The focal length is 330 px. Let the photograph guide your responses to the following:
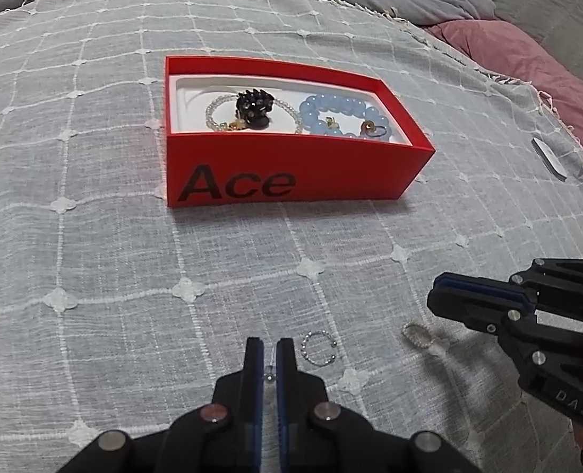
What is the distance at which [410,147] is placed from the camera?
0.203m

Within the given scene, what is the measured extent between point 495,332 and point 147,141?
249 millimetres

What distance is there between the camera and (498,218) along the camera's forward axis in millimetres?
293

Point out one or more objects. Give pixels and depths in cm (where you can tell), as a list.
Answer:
- tiny stud [269,376]
- bedspread [17,230]: 15.1 cm

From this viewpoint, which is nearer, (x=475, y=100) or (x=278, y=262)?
(x=278, y=262)

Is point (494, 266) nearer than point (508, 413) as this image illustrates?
No

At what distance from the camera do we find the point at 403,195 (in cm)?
26.1

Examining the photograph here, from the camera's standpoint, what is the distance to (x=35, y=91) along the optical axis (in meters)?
0.223

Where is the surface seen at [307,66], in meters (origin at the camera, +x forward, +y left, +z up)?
(0.230, -0.014, 0.133)

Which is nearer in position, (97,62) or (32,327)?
(32,327)

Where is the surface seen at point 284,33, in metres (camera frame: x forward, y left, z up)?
(0.394, 0.004, 0.286)

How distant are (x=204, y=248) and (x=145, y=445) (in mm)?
131

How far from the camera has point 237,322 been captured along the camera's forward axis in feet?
0.540

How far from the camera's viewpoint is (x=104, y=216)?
17.5 centimetres

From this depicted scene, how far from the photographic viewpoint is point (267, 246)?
0.643 ft

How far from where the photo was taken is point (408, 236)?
0.772ft

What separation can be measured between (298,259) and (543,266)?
0.500ft

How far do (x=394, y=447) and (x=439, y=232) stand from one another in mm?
217
